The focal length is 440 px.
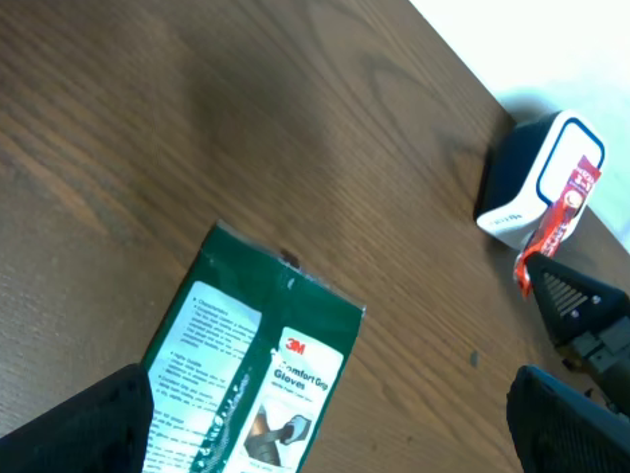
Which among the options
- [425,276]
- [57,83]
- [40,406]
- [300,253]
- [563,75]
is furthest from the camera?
[563,75]

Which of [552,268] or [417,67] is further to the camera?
[417,67]

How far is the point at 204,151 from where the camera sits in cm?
30.8

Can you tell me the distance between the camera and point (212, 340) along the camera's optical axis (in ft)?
0.92

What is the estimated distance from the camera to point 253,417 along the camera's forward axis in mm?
285

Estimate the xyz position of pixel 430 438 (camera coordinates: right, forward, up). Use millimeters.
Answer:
(102, 381, -179)

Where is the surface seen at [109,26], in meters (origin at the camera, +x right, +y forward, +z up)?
(-0.133, 0.284, 0.136)

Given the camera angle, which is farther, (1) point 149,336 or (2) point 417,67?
(2) point 417,67

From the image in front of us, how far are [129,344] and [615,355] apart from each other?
1.114ft

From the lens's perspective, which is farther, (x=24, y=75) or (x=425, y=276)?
(x=425, y=276)

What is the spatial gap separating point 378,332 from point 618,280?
0.43 m

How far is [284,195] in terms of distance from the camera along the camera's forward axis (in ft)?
1.10

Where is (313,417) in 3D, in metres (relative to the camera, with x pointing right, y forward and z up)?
(-0.001, 0.316, -0.131)

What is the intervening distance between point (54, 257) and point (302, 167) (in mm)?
182

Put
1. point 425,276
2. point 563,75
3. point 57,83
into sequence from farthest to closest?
1. point 563,75
2. point 425,276
3. point 57,83

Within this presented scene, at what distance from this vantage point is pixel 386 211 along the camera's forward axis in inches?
15.19

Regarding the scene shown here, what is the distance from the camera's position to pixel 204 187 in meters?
0.30

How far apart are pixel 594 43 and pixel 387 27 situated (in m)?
0.19

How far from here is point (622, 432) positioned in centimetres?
6.4

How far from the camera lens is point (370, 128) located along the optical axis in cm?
38.8

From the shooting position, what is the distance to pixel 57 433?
66mm

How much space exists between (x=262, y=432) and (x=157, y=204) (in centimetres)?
16.3

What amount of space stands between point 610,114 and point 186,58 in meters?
0.42
